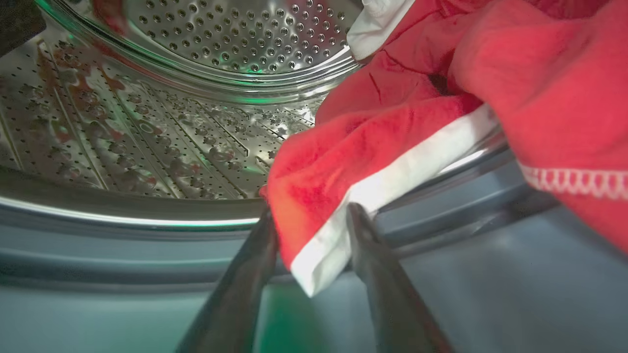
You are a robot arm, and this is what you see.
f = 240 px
* **the surface at x=275, y=40 z-depth:** 30.7 centimetres.
* **dist the surface at x=275, y=40 to the surface at x=283, y=53:** 1.8 centimetres.
* **camera depth of the surface at x=283, y=53:** 31.6 centimetres.
